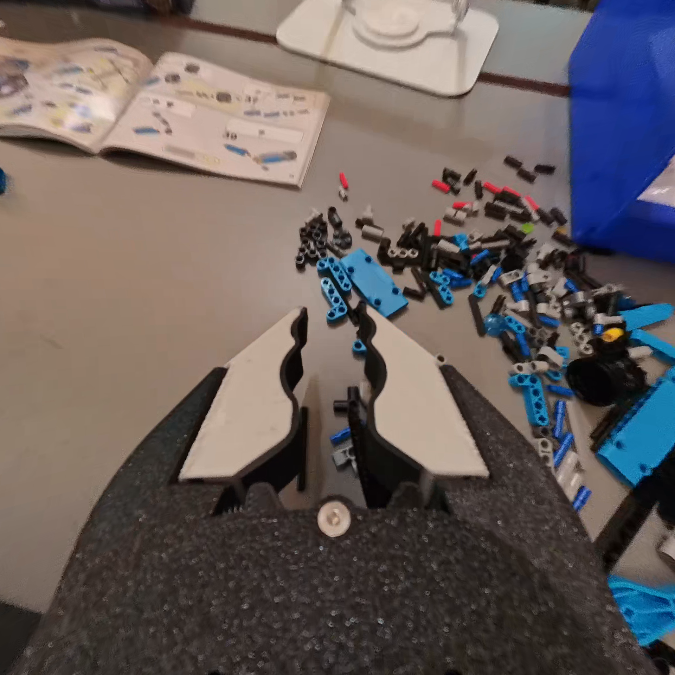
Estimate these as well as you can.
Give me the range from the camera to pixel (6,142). about 25.2 centimeters
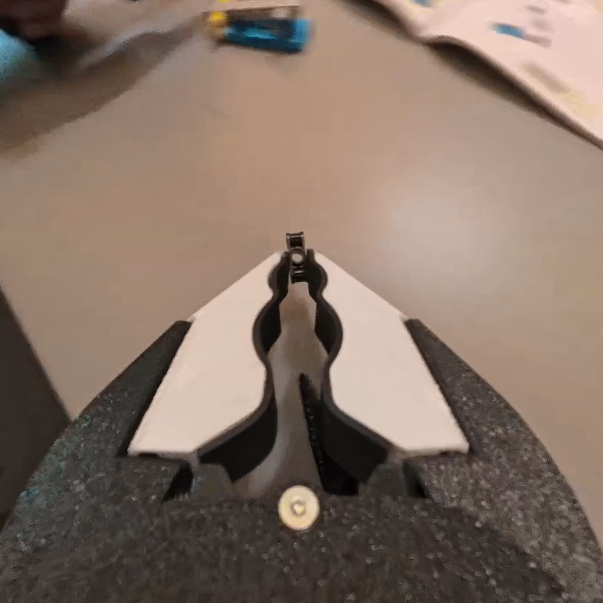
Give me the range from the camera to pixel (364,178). about 19.1 centimeters
